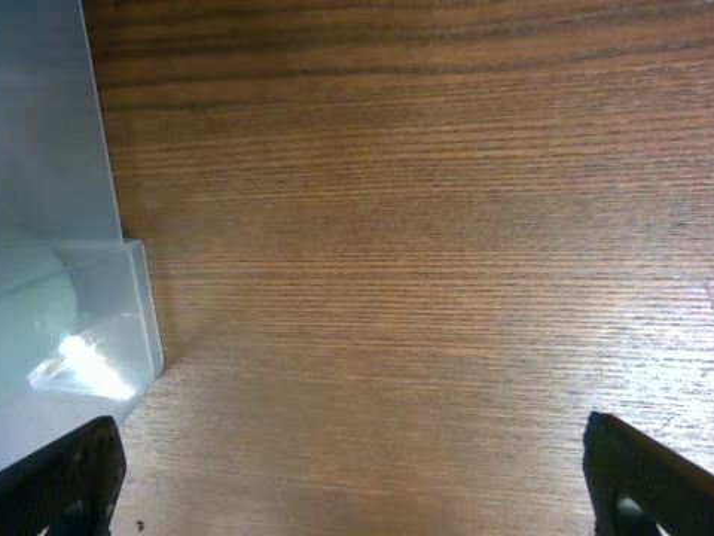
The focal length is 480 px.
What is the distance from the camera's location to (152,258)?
0.670 ft

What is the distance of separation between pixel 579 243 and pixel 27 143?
217mm

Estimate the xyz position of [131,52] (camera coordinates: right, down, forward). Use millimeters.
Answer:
(-84, -80, 176)

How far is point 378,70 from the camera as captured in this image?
165 millimetres

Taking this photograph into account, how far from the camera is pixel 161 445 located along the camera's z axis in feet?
0.784

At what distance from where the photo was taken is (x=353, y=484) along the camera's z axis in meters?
0.226

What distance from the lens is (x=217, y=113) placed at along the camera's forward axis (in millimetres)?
179

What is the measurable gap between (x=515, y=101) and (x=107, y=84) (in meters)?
0.151

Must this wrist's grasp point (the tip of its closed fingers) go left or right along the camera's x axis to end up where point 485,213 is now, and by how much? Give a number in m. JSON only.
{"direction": "right", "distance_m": 0.049}

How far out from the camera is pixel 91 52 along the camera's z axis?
179mm

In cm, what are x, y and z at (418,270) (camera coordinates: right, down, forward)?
(2.3, 0.1, 18.6)

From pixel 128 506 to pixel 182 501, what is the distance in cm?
3.5

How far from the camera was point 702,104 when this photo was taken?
153 millimetres

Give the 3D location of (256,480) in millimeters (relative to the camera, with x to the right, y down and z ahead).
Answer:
(-50, 104, 236)

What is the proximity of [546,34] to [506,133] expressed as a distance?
0.104 ft

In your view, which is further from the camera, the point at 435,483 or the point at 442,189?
the point at 435,483

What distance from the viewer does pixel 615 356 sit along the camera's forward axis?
0.606ft

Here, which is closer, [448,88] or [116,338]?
[448,88]

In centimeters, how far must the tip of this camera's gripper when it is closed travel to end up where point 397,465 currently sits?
13.6

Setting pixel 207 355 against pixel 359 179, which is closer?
pixel 359 179

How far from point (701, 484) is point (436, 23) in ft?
0.471

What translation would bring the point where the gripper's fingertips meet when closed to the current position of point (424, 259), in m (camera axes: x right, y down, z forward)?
(0.029, -0.038, 0.090)

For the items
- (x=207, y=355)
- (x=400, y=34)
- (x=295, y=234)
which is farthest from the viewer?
(x=207, y=355)

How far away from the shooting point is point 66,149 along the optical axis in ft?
0.627

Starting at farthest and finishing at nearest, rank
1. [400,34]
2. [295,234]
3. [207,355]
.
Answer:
1. [207,355]
2. [295,234]
3. [400,34]

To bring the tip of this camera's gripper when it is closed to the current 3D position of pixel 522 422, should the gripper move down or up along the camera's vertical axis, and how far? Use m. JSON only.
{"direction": "down", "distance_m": 0.029}

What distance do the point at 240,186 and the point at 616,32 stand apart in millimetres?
138
